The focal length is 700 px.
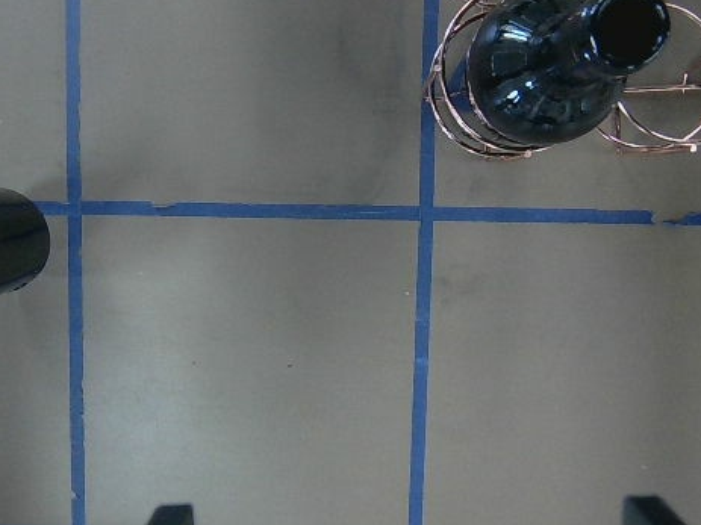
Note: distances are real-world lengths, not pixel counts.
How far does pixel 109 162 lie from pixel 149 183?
31mm

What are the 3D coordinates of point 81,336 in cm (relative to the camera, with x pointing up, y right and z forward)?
(-5.3, -19.2, 50.0)

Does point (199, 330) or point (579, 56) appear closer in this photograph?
point (579, 56)

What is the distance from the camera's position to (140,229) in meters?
0.491

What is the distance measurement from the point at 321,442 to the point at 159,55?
0.293 metres

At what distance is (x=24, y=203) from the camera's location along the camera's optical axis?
44.6cm

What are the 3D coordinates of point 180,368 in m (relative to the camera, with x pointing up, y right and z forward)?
(-0.075, -0.121, 0.500)

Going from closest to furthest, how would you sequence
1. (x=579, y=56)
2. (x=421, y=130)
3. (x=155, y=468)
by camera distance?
1. (x=579, y=56)
2. (x=421, y=130)
3. (x=155, y=468)

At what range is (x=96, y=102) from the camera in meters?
0.482

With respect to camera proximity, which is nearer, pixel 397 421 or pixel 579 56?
pixel 579 56

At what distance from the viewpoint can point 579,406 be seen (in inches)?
19.40

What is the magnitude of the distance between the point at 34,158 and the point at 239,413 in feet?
0.755

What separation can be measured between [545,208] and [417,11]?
0.523 ft

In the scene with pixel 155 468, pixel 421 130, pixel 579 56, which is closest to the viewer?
pixel 579 56

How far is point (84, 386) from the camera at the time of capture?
504 millimetres

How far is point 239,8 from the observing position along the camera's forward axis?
47.2 cm

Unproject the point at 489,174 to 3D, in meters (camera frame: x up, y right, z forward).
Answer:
(0.060, 0.095, 0.478)

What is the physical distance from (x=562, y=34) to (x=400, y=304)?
26.2cm

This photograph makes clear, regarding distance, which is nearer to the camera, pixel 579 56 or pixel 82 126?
pixel 579 56

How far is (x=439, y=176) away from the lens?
18.85 inches

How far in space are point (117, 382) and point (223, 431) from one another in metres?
0.084

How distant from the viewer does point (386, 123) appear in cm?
47.7

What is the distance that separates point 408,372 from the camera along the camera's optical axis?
1.623 ft
